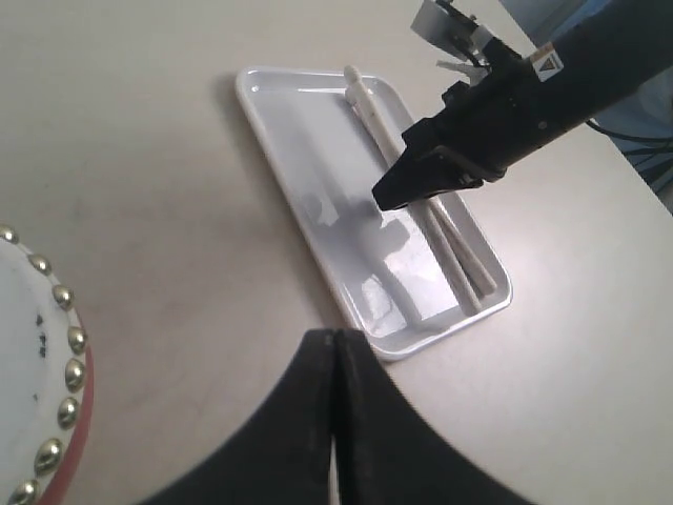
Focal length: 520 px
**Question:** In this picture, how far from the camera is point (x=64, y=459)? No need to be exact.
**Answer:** 16 centimeters

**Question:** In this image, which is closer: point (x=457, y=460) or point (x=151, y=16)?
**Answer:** point (x=457, y=460)

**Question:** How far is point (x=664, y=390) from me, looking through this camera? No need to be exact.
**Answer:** 54 centimeters

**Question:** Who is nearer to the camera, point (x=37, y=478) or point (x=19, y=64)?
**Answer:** point (x=37, y=478)

